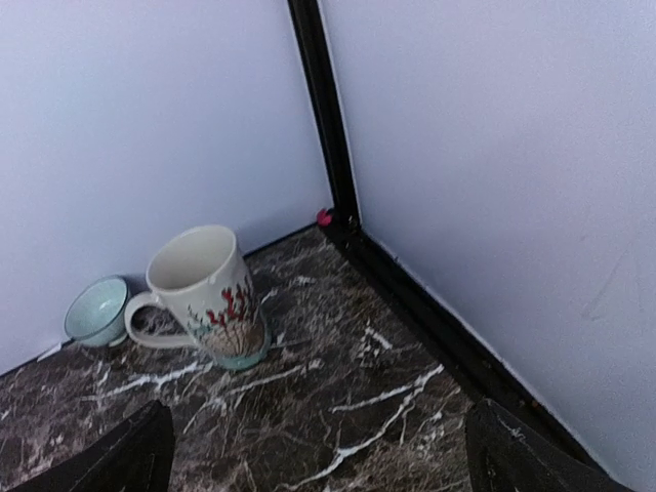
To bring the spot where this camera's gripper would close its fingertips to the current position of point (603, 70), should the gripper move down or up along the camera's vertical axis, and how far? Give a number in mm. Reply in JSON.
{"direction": "up", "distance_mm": 147}

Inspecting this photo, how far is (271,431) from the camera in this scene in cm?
30.3

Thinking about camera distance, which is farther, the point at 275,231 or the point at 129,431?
the point at 275,231

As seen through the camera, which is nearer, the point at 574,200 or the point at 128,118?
the point at 574,200

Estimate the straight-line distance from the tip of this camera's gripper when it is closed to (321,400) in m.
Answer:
0.245

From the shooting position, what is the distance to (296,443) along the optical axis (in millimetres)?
289

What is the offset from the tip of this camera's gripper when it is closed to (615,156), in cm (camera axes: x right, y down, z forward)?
(17.0, -10.4, 5.3)

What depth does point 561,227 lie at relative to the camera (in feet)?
0.685

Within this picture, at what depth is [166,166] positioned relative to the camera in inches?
16.78

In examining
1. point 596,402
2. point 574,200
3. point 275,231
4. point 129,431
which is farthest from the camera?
point 275,231

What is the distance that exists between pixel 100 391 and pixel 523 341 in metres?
0.493

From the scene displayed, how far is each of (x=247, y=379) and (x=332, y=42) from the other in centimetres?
41.1

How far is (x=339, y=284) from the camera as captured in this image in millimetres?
434

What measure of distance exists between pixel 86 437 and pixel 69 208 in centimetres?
29.4

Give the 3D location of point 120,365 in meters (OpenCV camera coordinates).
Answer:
(-0.262, 0.157, 0.397)

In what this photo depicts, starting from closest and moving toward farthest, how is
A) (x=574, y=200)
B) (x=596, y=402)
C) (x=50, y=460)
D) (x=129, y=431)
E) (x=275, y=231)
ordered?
(x=129, y=431) → (x=574, y=200) → (x=596, y=402) → (x=50, y=460) → (x=275, y=231)

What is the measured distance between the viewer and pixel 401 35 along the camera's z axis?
27.8 centimetres

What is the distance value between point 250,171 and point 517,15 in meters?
0.393

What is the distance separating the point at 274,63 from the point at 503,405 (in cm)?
47.6

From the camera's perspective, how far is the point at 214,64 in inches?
15.23

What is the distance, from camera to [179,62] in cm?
36.6

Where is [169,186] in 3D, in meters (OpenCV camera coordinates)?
(-0.201, -0.082, 0.442)

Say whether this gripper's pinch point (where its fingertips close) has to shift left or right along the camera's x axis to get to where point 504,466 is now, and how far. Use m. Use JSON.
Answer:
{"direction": "right", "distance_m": 0.050}

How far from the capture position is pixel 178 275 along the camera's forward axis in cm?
33.6

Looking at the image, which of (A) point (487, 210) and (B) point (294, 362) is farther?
(B) point (294, 362)

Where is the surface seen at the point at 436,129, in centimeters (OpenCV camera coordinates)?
(10.9, -10.8, 30.1)

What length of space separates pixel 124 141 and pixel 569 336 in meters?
0.518
